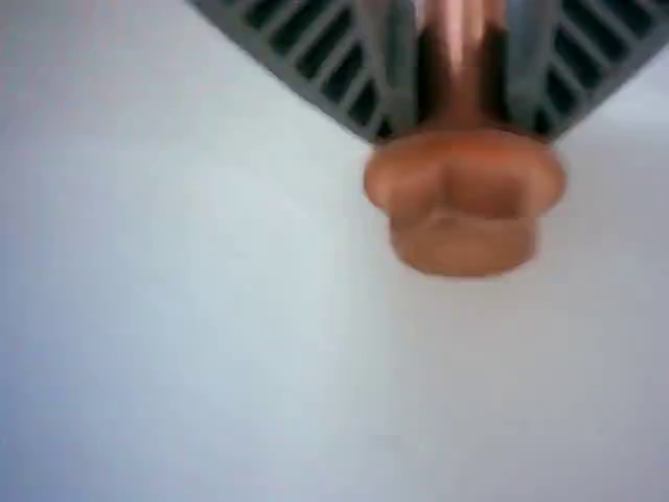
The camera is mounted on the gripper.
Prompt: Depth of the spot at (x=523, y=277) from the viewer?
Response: about 6.1 inches

